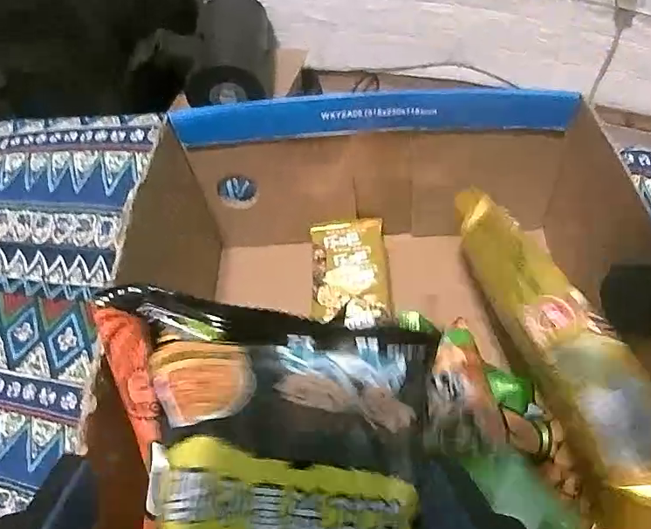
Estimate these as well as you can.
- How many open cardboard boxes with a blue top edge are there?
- There is one open cardboard box with a blue top edge.
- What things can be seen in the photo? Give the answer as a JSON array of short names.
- ["open cardboard box", "black-and-yellow snack bag", "small gold packet", "long golden pack", "orange bag", "green-and-orange bag", "blue patterned cloth", "white wall", "cable"]
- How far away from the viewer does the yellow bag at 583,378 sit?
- Roughly 17.8 cm.
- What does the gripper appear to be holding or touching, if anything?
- The black-and-yellow snack bag
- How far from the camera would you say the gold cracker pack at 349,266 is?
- Roughly 29.1 cm.
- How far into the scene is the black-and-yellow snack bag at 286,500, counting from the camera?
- Roughly 13.3 cm.
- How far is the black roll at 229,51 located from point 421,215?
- Roughly 52.9 cm.
